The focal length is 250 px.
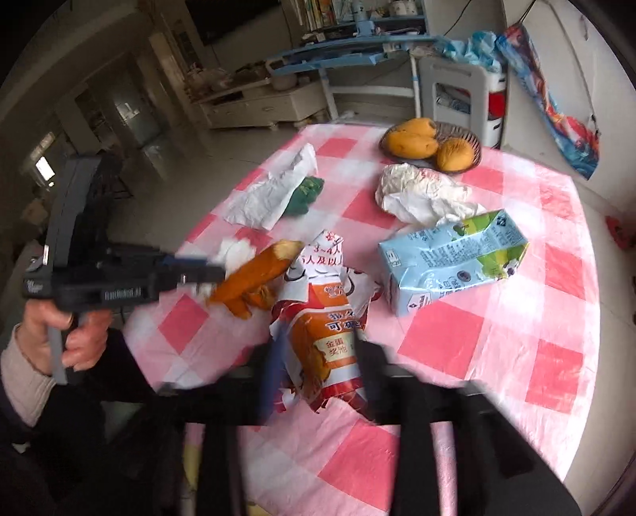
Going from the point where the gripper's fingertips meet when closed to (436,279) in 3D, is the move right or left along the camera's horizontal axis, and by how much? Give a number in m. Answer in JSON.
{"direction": "right", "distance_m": 0.074}

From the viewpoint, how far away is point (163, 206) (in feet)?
4.753

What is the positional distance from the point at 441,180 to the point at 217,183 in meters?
1.421

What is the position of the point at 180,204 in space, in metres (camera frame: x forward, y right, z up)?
(1.364, -0.887, 0.401)

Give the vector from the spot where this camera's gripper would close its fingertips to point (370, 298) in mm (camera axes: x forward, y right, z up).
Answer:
(53, 39, 13)

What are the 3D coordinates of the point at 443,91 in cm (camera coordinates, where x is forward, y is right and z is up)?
(78.6, 56.5, 79.5)

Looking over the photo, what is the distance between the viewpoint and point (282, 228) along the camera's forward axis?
0.895 feet

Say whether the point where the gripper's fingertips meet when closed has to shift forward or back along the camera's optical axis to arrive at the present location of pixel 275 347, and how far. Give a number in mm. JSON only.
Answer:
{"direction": "back", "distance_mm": 31}

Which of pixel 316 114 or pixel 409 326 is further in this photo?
pixel 316 114

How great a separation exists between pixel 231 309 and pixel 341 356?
0.434 ft

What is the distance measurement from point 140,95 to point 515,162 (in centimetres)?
509.0

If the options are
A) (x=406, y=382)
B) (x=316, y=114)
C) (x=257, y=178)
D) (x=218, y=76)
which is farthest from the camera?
(x=218, y=76)

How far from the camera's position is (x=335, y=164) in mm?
323

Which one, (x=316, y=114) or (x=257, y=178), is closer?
(x=257, y=178)

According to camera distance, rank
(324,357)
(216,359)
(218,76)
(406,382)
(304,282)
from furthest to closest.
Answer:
(218,76) > (216,359) > (304,282) > (324,357) > (406,382)

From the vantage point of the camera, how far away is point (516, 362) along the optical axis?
12.7 centimetres

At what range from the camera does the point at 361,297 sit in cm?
18.0

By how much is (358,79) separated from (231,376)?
5.403ft

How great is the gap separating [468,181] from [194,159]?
2.177 meters

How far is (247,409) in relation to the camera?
67 mm

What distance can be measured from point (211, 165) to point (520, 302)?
1.875 metres

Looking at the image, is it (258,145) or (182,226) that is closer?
(182,226)

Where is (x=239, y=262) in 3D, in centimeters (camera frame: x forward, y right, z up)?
(21.0, -6.9, 0.3)

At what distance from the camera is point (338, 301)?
133 mm

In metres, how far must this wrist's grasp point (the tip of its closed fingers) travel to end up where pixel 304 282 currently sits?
0.031

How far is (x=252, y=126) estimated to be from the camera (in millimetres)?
1848

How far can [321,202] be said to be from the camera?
28.3cm
